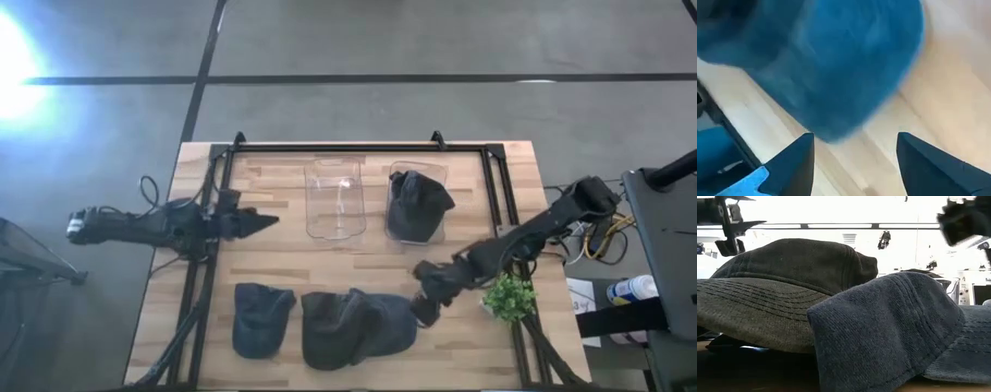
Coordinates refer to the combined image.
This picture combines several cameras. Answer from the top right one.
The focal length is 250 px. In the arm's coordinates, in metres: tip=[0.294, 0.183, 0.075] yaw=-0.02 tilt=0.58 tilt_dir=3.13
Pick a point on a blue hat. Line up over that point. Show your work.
Blue hat: pixel (822, 52)
Going straight down, the gripper lands at: (911, 103)
Gap right in the picture ≈ -0.061 m
Gap up in the picture ≈ 0.030 m
Picture right, in the arm's axes = (cos(yaw), sin(yaw)) = (cos(-0.02), sin(-0.02)) = (1.000, -0.020)
Picture up, in the arm's axes = (-sin(yaw), cos(yaw)) = (0.020, 1.000)
Move = gap right × picture right + gap up × picture up = -0.061 × (1.000, -0.020) + 0.030 × (0.020, 1.000) = (-0.060, 0.031) m
Target = tip + move = (0.294, 0.183) + (-0.060, 0.031) = (0.234, 0.214) m
Length of the move = √((-0.060)² + 0.031²) = 0.068 m
Lined up to begin with (within 0.02 m)? 0.068 ≥ 0.02, so no
